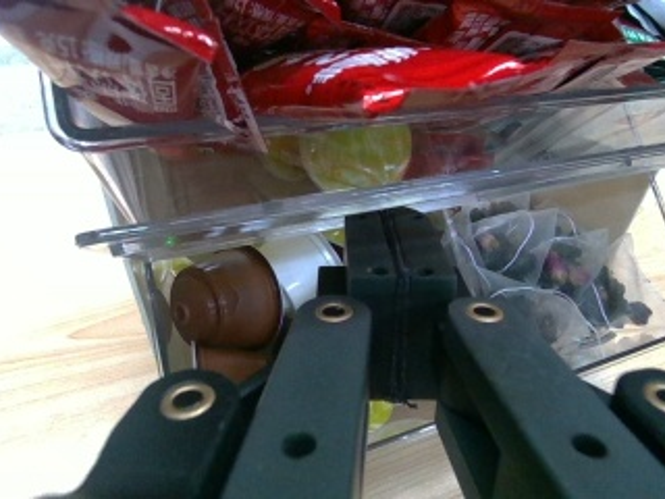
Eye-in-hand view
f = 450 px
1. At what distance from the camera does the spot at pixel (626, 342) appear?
It's roughly 219 mm from the lens.
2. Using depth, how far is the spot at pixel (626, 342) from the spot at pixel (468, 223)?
Straight line: 99 mm.
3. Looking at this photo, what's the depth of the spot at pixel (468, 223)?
Around 232 mm.
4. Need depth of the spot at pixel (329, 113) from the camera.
62 mm, roughly.
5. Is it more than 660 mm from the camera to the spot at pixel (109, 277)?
no
